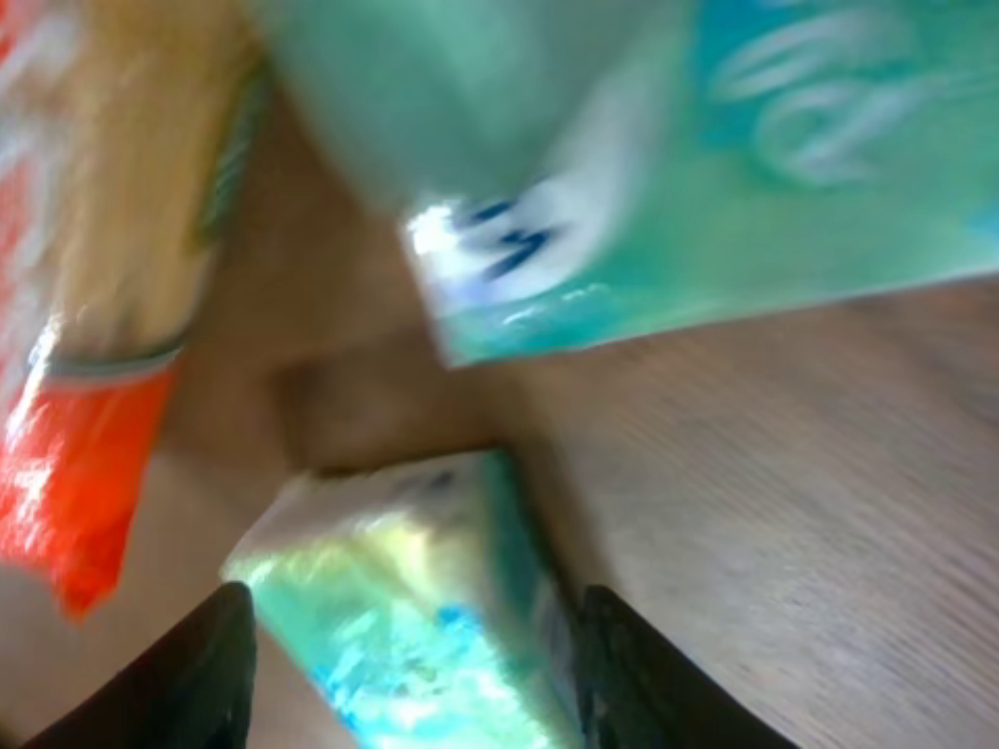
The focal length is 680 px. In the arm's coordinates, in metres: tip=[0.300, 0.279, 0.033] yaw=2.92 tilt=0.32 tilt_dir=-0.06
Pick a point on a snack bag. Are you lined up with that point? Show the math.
Snack bag: pixel (7, 132)
Going straight down, the gripper lands at: (438, 550)
Offset right in the image: about -0.053 m
Offset up in the image: about 0.063 m
Image right, in the arm's axes = (cos(yaw), sin(yaw)) = (cos(2.92), sin(2.92)) = (-0.976, 0.220)
Image up, in the arm's axes = (-sin(yaw), cos(yaw)) = (-0.220, -0.976)
Move = offset right * image right + offset up * image up = -0.053 * (-0.976, 0.220) + 0.063 * (-0.220, -0.976) = (0.038, -0.073) m
Target = tip + move = (0.300, 0.279) + (0.038, -0.073) = (0.338, 0.206) m
Length of the move = sqrt(0.038^2 + (-0.073)^2) = 0.082 m
Lined up (within 0.02 m)? 0.082 >= 0.02, so no
